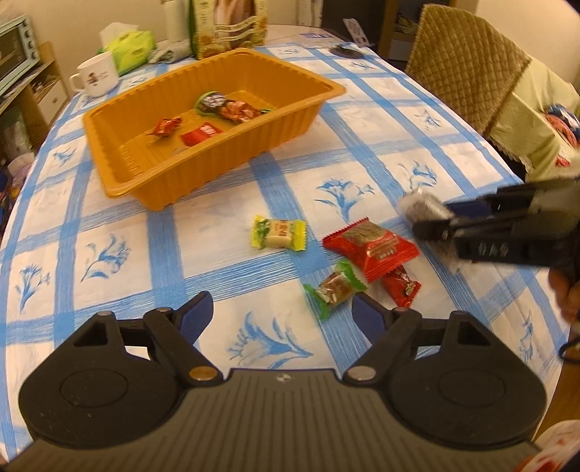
- need distance the point at (214, 251) to the point at (85, 214)
(Unit: millimeters) Roughly is fine. Reply in plain English.
- A string stretched from the point at (214, 251) to the point at (85, 214) would measure 171 millimetres.
- depth from camera for the point at (289, 178)
(Unit: millimeters) Roughly is fine. Reply in plain English.
- From where the picture was taken, the point at (289, 178) is about 279 millimetres away.
- How far back from the point at (85, 214) is the point at (257, 83) along the optical axis in millimeters? Roughly is fine. Reply in plain English.
- The difference in camera distance, the point at (257, 83) minus the point at (85, 214), is 123 millimetres.
